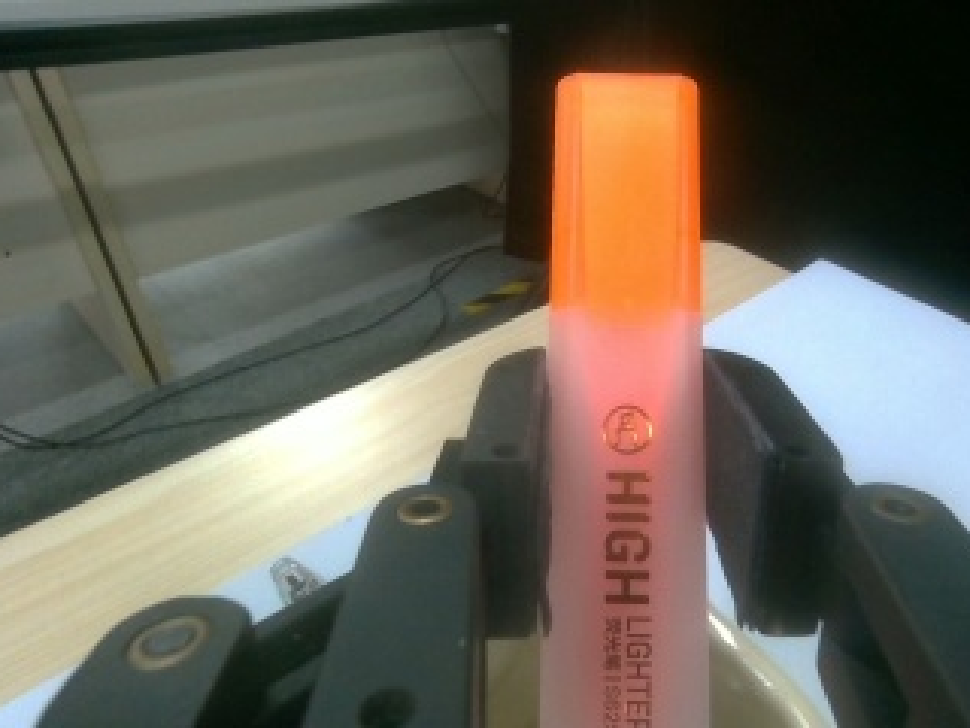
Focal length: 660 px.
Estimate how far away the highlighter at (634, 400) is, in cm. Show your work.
Real size: about 1.9 cm
Edge pixels: (550, 400), (701, 400)
Size in the image = 701 - 550 = 151 px
Depth = focal length * real size / size in the image = 660 * 1.9 / 151 = 8.3 cm
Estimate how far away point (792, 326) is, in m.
0.424
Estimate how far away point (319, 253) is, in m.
1.790
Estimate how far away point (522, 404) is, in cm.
8.1
